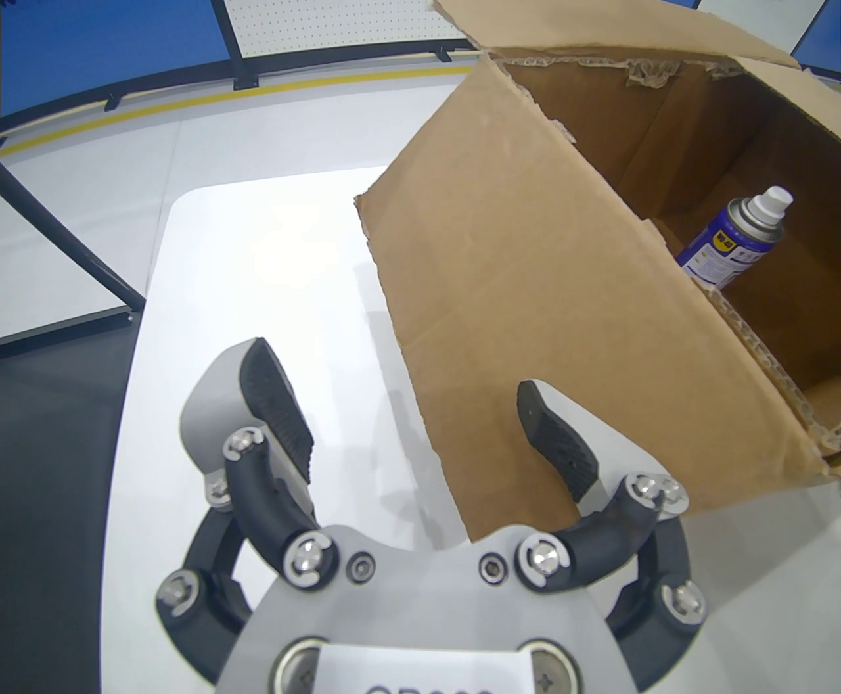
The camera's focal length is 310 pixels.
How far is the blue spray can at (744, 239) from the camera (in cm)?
21.5
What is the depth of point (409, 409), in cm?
23.6
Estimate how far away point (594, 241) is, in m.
0.120
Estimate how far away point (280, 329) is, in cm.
26.4
